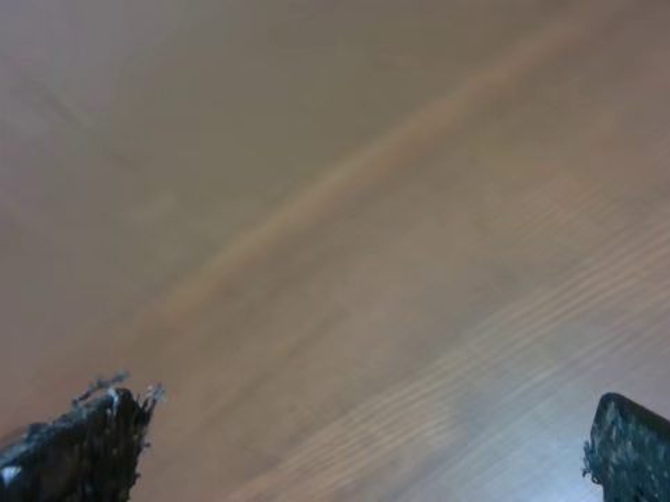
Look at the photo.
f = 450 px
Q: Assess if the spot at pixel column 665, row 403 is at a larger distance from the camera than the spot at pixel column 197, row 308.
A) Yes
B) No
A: B
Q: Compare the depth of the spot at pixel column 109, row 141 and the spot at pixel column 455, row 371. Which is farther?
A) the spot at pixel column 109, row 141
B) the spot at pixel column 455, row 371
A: A
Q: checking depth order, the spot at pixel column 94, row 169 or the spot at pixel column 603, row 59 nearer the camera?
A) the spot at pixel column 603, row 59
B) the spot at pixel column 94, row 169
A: A
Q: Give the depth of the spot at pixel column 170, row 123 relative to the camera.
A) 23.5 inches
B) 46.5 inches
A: A
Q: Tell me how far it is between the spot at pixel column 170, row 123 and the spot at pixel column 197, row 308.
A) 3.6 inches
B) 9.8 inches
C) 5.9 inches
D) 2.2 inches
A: B
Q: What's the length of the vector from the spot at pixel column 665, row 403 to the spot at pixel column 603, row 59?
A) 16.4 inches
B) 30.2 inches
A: A
